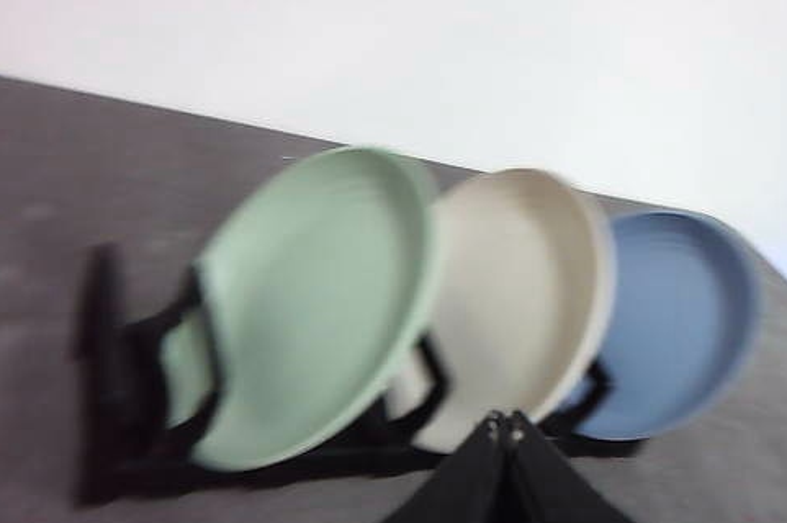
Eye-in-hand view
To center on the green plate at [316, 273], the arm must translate left.
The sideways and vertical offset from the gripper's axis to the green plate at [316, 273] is 4.6 in left and 3.2 in down.
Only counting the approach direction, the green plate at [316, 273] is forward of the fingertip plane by 12.7 in.
